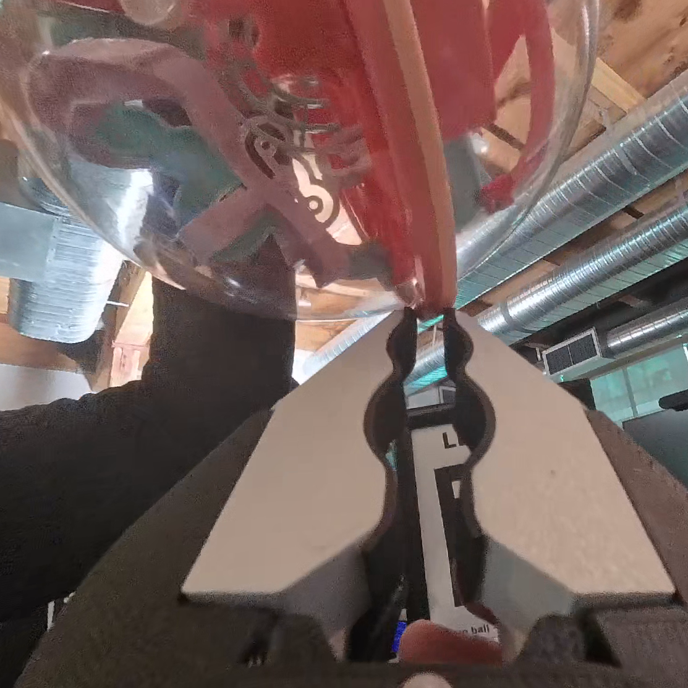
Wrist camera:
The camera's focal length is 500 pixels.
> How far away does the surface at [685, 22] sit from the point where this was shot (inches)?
92 inches.
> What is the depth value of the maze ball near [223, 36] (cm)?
9 centimetres.
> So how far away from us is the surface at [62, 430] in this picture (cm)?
38 centimetres.
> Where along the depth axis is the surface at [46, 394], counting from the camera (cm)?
507 centimetres.
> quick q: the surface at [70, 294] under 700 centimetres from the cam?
Yes.
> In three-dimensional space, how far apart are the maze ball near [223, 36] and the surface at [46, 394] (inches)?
221 inches.
